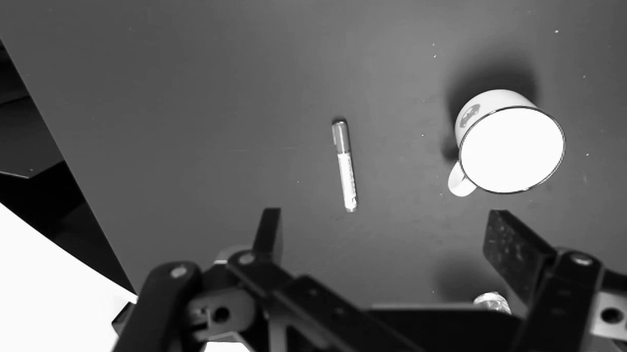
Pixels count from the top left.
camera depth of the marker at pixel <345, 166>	19.9 inches.
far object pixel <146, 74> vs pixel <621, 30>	Pixel <146, 74>.
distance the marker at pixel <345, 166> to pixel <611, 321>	15.7 inches.
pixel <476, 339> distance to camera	3.3 inches.
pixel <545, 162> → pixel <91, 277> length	45.8 inches.
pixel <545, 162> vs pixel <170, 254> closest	Pixel <545, 162>.
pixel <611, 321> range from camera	4.5 inches.
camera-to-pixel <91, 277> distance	43.0 inches.
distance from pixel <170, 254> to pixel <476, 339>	25.9 inches.
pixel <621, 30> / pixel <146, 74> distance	21.7 inches.
